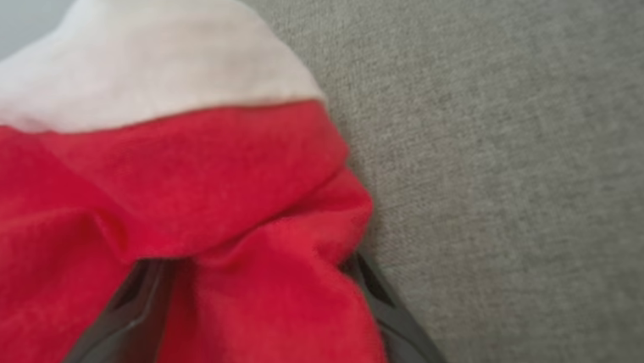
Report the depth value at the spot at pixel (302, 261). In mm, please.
80 mm
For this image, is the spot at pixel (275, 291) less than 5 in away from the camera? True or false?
true
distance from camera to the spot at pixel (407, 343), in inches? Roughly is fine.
3 in
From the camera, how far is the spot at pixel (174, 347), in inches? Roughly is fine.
3 in
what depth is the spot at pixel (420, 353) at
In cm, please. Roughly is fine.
7 cm
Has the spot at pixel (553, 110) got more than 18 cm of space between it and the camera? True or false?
false
